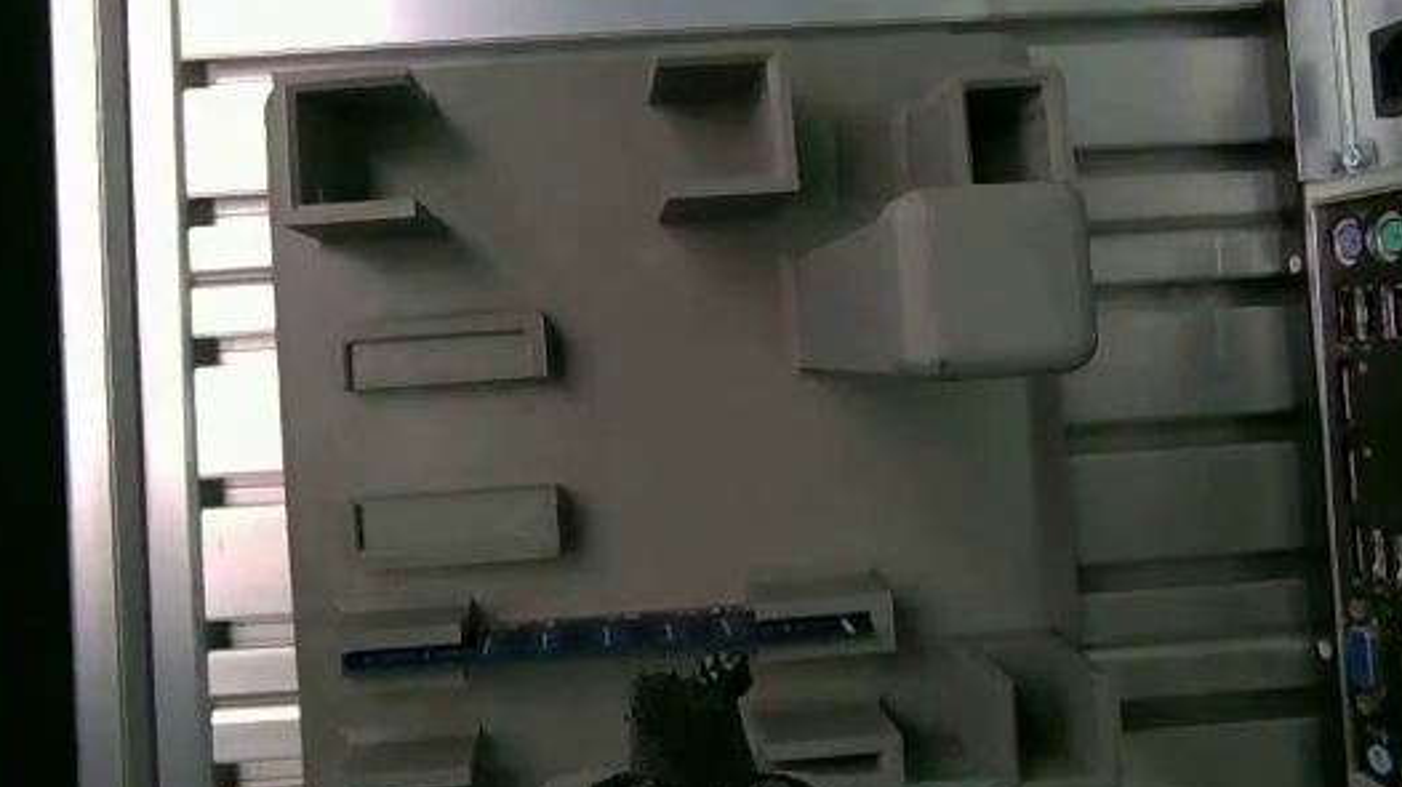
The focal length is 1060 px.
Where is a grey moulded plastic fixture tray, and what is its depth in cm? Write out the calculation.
Location: (617, 305)
Edge pixels: (287, 452), (1054, 409)
Apparent span = √((1054 − 287)² + (452 − 409)²) = 768 px
True span ≈ 21.4 cm
Distance = focal length × true span ÷ apparent span = 1060 × 21.4 ÷ 768 = 29.5 cm
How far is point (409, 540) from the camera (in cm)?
28.1
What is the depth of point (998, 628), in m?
0.292
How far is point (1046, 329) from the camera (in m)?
0.156
